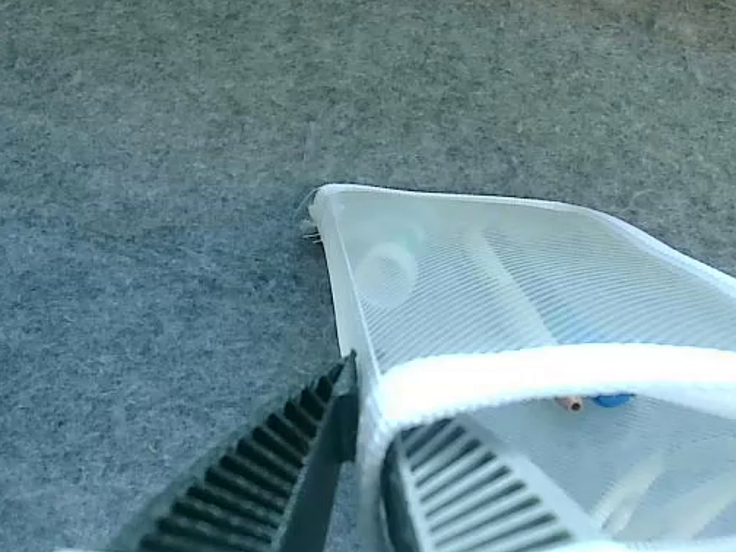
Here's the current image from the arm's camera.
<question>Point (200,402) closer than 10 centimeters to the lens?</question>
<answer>no</answer>
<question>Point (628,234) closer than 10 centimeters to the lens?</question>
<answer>no</answer>
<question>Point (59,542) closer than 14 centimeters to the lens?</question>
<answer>no</answer>
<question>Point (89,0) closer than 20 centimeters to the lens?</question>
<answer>no</answer>
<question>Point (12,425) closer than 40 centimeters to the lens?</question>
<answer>yes</answer>
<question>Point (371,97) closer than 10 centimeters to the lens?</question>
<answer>no</answer>
